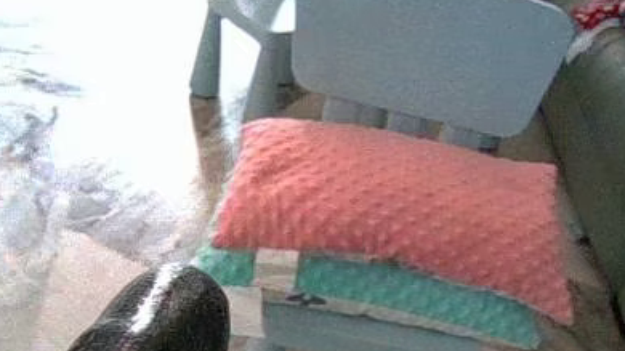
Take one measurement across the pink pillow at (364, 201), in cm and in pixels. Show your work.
Actual size ~ 40.0 cm
Edges: (233, 173), (558, 244)
Apparent size = sqrt((558 - 233)**2 + (244 - 173)**2) = 333 px
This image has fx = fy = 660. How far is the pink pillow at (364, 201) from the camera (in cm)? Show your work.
Distance = focal length * actual size / apparent size = 660 * 40.0 / 333 = 79.3 cm
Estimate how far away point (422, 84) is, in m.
0.90
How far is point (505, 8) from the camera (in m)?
0.85
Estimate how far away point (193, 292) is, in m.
0.09
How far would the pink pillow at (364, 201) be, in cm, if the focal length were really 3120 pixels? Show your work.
Distance = focal length * actual size / apparent size = 3120 * 40.0 / 333 = 374.8 cm
